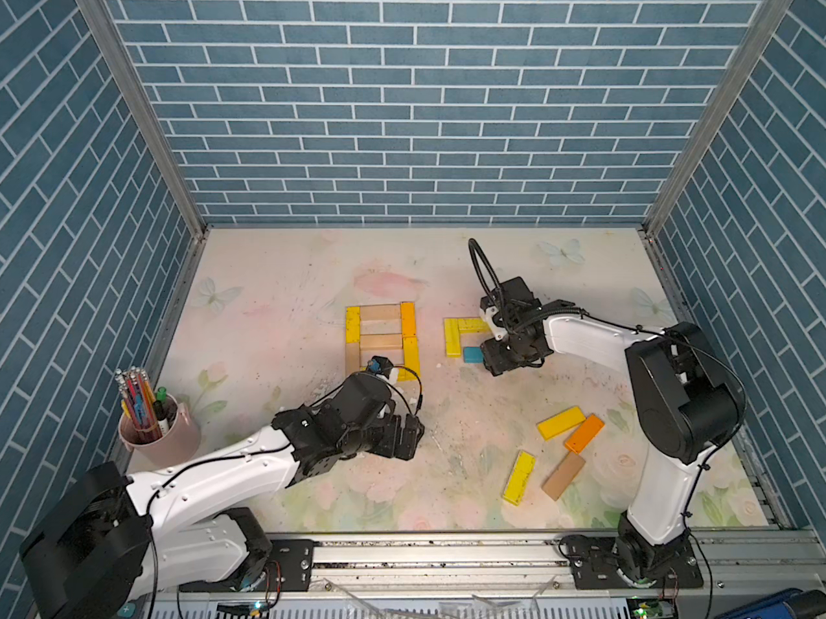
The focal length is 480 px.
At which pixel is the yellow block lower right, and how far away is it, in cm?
(515, 484), 82.7 cm
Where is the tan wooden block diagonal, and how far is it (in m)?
(367, 340), 1.011 m
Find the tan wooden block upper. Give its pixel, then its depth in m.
(368, 313), 1.056 m
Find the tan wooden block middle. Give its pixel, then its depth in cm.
(354, 353), 98.9 cm
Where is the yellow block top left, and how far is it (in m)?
(353, 315), 1.044 m
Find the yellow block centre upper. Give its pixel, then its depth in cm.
(411, 350), 99.4 cm
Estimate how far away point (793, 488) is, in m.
0.832
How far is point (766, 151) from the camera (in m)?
0.885
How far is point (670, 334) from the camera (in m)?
0.551
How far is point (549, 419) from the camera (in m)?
0.905
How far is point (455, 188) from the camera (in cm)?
118.5
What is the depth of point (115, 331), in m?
0.928
